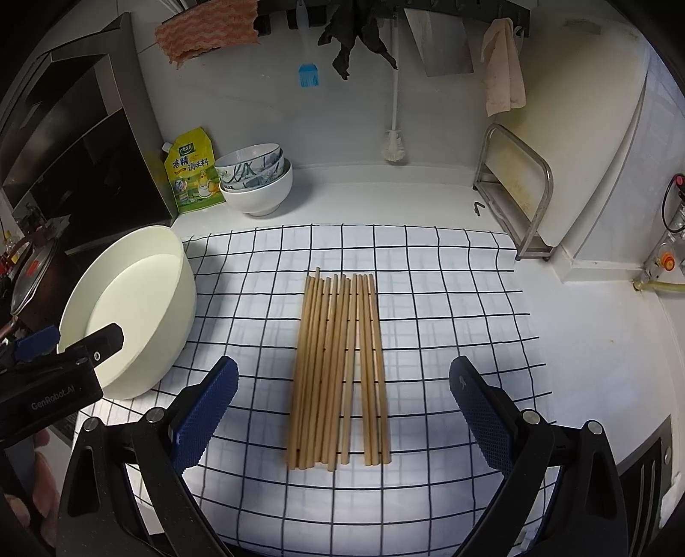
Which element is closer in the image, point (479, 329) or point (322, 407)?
point (322, 407)

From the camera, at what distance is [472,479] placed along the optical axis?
0.195 meters

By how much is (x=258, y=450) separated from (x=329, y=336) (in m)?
0.155

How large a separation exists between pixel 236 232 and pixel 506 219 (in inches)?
18.65

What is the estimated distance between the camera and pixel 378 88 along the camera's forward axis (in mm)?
358

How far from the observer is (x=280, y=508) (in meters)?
0.190

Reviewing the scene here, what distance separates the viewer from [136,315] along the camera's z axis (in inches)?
12.20

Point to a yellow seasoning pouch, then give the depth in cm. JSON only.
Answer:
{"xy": [193, 176], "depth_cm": 45.5}

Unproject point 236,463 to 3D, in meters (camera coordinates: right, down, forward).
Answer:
(-0.114, 0.181, 0.218)

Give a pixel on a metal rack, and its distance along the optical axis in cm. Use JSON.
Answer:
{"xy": [518, 193], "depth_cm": 34.6}

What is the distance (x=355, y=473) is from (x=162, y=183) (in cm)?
61.0

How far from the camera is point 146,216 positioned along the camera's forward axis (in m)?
0.461

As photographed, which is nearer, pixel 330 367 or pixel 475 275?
pixel 330 367

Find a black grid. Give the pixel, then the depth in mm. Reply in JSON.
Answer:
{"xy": [445, 309], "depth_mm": 320}

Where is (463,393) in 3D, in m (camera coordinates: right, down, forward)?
(0.047, 0.040, 0.091)

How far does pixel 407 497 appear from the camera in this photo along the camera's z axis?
0.634 ft

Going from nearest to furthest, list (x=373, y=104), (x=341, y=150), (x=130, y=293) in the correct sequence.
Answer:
(x=130, y=293) < (x=373, y=104) < (x=341, y=150)

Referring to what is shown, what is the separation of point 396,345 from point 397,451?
0.121 m

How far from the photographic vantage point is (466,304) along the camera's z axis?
32.3 centimetres

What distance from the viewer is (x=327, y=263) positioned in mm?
376
